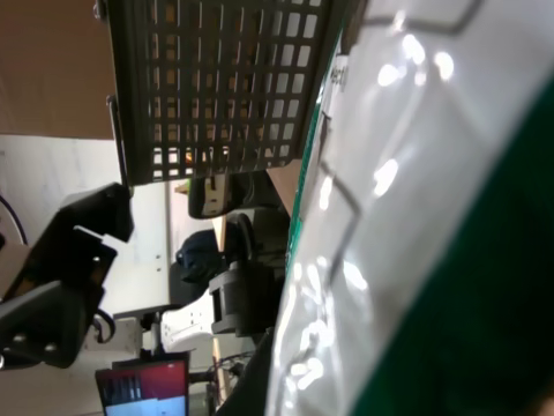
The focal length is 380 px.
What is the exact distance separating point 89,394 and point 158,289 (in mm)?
985

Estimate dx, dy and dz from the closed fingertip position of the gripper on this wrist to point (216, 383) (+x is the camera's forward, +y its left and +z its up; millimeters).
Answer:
(1568, 270, -737)

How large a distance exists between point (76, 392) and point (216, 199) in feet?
7.056

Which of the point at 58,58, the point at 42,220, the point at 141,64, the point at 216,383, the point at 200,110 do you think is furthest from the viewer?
the point at 42,220

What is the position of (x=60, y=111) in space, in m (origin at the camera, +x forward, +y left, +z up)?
(0.857, 0.483, 0.216)

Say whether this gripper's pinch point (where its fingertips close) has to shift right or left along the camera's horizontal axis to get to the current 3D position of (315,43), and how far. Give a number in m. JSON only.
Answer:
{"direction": "right", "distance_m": 0.044}

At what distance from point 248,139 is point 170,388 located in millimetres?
1477

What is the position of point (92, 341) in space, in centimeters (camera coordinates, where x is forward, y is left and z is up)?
(50.1, 24.0, -17.5)

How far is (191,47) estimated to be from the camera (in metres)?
0.423

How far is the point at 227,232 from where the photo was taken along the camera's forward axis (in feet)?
7.583

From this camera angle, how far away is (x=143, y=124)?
0.459 meters

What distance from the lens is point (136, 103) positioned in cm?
43.9

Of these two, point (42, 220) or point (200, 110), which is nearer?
point (200, 110)

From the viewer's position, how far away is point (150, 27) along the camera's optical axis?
0.396m

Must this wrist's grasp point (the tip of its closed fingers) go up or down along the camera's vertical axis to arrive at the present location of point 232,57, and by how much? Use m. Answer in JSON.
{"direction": "up", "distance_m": 0.213}

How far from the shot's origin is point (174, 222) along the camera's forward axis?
2781 millimetres

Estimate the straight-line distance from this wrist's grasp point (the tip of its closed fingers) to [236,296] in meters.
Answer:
0.351

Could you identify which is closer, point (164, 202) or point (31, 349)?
point (31, 349)

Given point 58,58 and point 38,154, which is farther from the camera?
point 38,154

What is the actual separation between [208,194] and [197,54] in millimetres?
1577

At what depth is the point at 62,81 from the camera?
82.4 cm

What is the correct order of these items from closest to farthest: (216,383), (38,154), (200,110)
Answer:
1. (200,110)
2. (216,383)
3. (38,154)

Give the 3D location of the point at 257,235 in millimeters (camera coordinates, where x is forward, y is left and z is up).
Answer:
(2319, 113, -167)

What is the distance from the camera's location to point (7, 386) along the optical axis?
9.276 ft

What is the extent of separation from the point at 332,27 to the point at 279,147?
0.582 ft

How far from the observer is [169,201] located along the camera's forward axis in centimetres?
271.2

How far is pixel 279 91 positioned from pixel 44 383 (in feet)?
10.801
